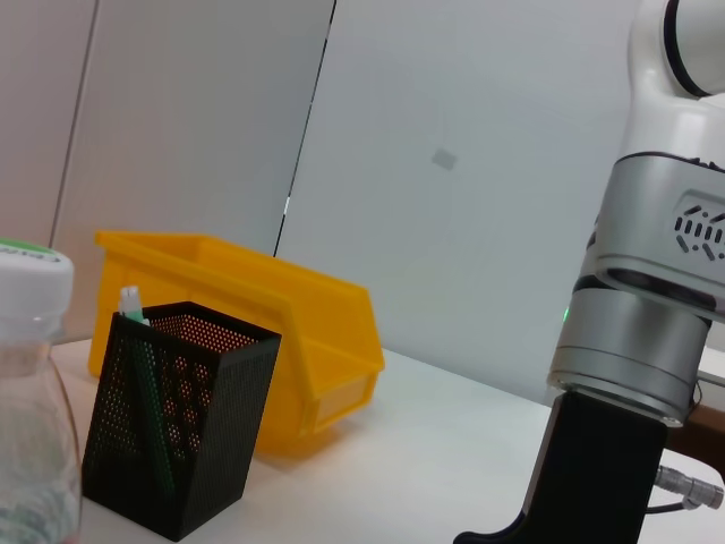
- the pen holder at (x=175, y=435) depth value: 0.37 m
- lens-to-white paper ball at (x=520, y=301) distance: Can't see any white paper ball
